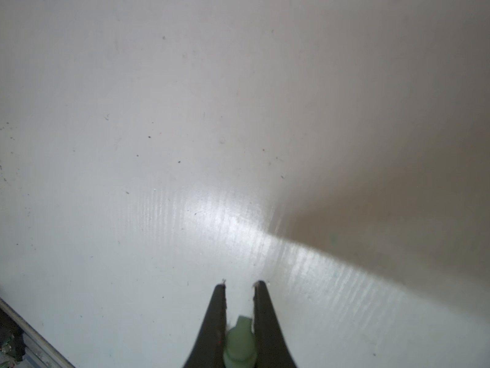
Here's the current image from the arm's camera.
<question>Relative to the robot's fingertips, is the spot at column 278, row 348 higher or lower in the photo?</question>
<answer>lower</answer>
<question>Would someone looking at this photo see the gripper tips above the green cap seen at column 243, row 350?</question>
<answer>yes</answer>
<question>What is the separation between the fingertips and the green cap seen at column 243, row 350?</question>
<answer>0.03 m</answer>
